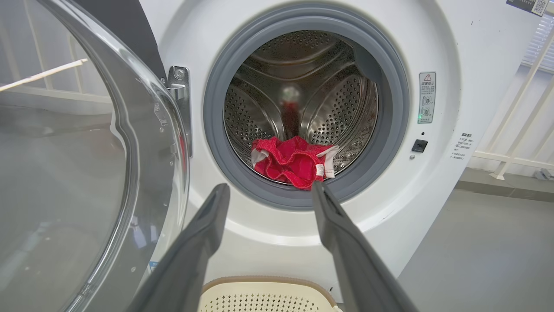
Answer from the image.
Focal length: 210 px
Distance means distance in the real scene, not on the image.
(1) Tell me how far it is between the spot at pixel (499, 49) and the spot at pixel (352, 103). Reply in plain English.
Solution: Roughly 36.5 centimetres in a straight line.
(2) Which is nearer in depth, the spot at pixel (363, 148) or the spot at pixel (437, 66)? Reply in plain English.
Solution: Going with the spot at pixel (437, 66).
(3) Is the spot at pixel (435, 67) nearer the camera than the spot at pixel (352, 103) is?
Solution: yes
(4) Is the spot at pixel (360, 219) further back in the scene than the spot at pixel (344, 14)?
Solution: yes
